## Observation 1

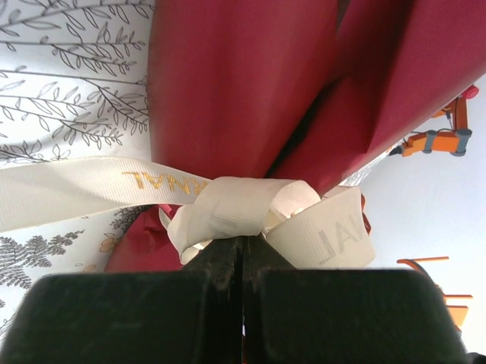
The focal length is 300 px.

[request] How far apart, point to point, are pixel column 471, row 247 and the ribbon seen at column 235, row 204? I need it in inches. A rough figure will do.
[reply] 27
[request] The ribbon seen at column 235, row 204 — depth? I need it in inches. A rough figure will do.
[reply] 4
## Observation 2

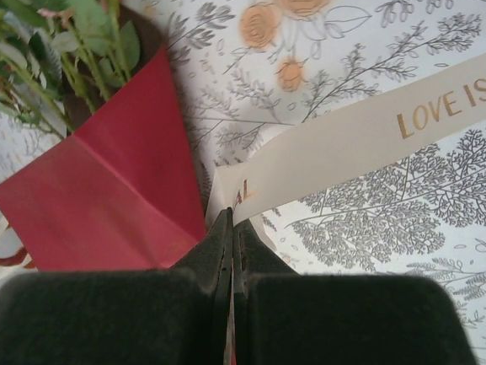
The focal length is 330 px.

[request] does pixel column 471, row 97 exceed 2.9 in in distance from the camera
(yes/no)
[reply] Yes.
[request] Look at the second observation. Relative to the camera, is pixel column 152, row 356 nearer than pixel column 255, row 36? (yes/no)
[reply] Yes.
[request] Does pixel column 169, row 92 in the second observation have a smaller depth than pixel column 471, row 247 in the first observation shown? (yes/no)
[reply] Yes.
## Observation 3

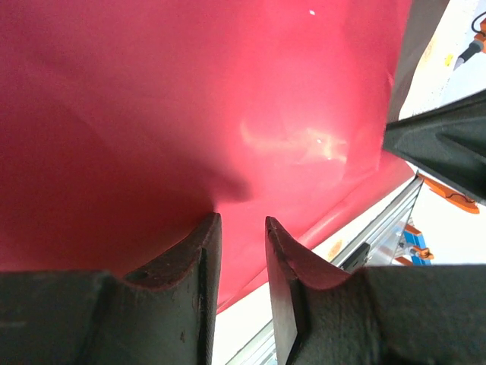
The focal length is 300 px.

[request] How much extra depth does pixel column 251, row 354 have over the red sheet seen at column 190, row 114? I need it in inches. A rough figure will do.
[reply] 11
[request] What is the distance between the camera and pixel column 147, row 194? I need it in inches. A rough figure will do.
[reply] 5
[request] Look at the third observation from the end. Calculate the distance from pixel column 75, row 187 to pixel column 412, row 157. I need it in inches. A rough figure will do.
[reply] 27
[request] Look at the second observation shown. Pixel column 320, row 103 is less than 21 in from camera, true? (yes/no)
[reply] Yes.
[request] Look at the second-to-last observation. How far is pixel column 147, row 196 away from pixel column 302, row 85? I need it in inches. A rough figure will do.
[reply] 6
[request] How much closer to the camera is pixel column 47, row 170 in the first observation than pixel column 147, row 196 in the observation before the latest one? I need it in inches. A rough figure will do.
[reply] 6
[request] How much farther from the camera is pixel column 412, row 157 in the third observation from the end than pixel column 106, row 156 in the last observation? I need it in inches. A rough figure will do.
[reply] 21
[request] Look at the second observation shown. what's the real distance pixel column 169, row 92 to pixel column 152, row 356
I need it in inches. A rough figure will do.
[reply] 10
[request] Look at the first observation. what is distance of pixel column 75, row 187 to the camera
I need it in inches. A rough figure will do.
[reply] 5
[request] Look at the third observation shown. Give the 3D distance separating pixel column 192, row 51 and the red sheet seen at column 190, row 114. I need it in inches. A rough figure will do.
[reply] 1
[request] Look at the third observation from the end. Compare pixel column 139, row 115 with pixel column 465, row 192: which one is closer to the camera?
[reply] pixel column 139, row 115
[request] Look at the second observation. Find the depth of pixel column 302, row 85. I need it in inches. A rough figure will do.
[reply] 9
